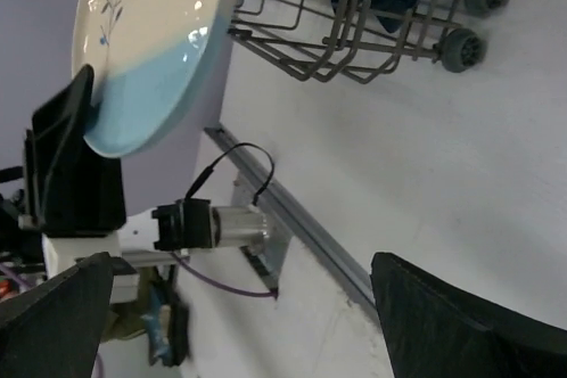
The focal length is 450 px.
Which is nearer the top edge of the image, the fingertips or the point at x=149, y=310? The fingertips
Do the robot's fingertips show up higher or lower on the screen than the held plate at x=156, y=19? Lower
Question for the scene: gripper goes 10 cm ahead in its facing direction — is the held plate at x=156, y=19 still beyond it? Yes
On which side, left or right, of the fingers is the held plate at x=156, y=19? Left
